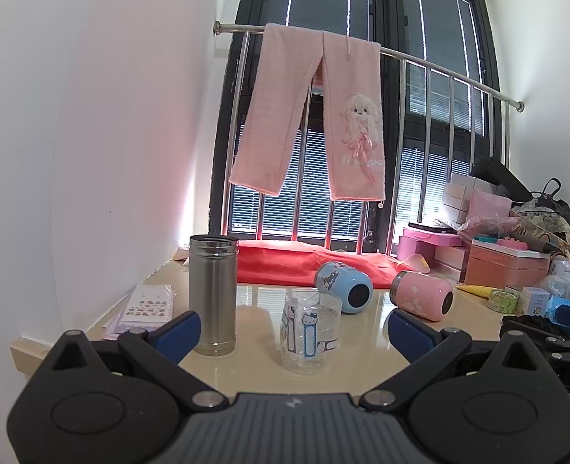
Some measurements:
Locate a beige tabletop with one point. 360,356
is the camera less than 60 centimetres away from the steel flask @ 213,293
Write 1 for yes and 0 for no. 1
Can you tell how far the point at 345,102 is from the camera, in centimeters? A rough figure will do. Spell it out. Ninety-eight centimetres.
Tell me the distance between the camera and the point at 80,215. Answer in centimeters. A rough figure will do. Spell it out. Thirty-four centimetres.
